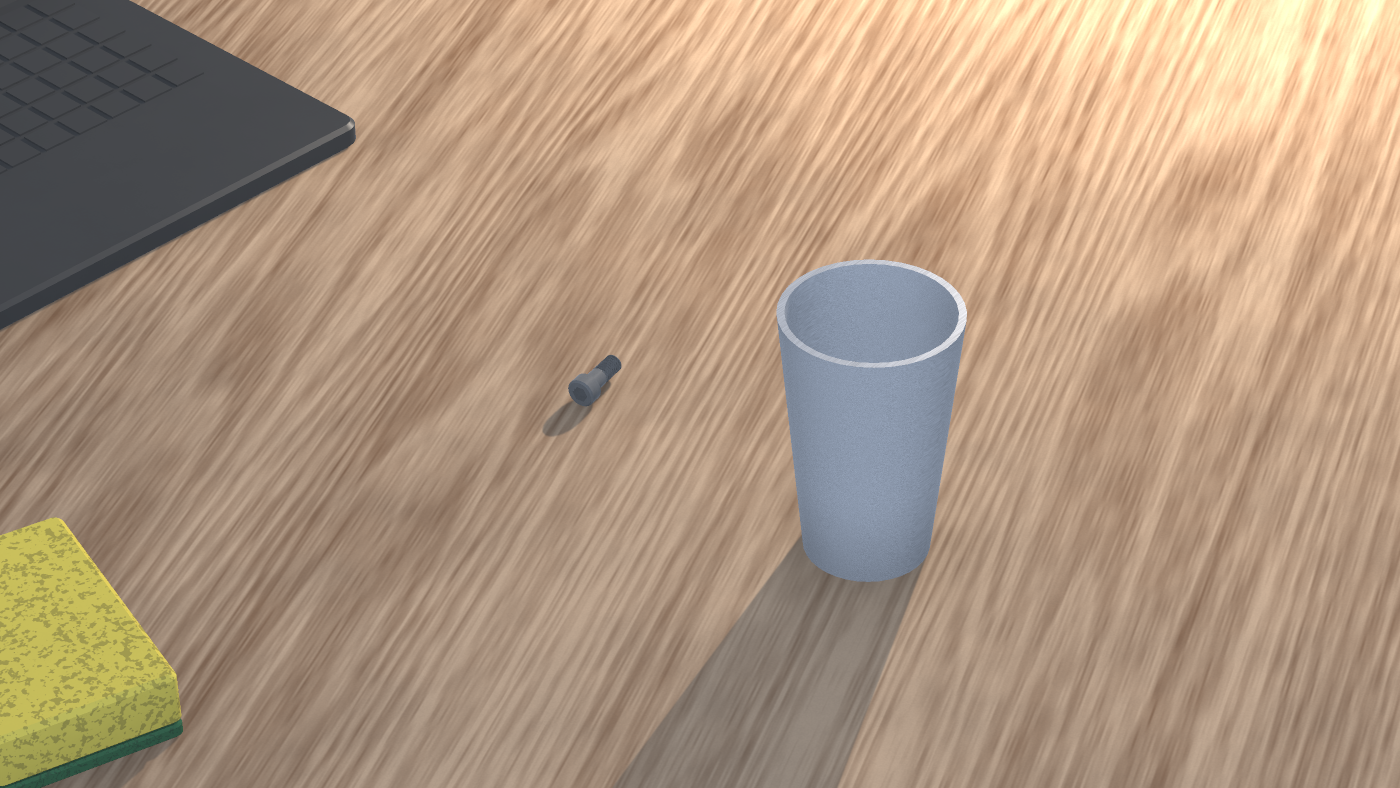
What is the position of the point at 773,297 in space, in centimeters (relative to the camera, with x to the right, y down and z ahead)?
(3.1, -4.1, 155.0)

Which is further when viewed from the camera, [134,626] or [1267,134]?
[1267,134]

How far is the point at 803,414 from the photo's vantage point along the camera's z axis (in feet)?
4.436

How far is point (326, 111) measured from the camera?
165.3cm

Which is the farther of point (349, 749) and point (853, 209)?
point (853, 209)

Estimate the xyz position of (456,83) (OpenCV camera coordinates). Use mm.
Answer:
(-114, -145, 1696)

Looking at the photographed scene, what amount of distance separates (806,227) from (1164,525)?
0.253m

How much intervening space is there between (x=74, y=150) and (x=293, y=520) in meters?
0.284

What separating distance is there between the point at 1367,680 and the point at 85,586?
1.565 feet

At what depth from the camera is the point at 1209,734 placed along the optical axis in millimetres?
1319

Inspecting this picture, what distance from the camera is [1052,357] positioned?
1512mm

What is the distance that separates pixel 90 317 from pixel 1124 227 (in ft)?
1.476

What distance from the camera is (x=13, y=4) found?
173.5cm

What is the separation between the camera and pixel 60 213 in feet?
5.204

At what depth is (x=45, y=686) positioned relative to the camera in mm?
1302

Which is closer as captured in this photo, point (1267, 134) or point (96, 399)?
point (96, 399)

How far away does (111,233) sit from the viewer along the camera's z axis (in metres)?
1.573
